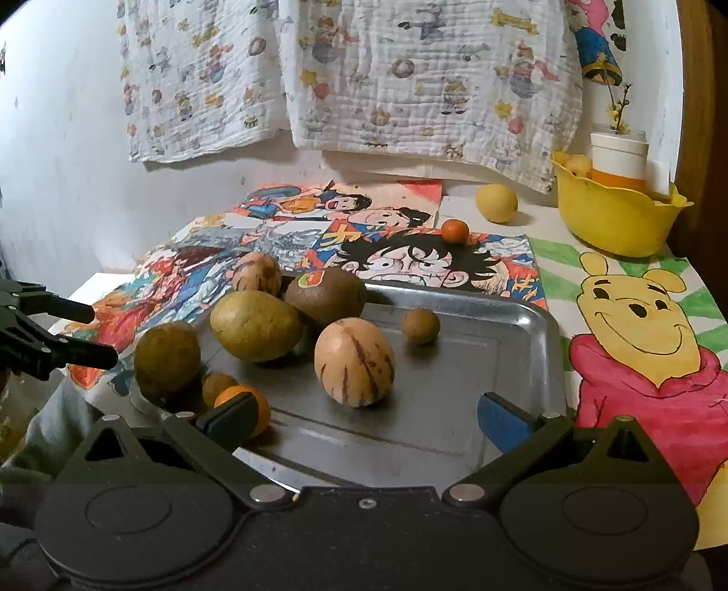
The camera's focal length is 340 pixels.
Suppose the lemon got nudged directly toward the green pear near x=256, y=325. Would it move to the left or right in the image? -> left
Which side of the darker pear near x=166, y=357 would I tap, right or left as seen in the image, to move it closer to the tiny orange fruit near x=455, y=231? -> left
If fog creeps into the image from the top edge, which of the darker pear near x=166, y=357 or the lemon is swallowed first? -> the lemon
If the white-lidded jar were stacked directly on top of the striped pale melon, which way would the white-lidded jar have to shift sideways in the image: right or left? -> left
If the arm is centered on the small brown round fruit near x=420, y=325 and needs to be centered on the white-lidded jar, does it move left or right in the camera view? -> right
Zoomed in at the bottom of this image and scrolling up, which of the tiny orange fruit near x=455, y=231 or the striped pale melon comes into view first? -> the striped pale melon
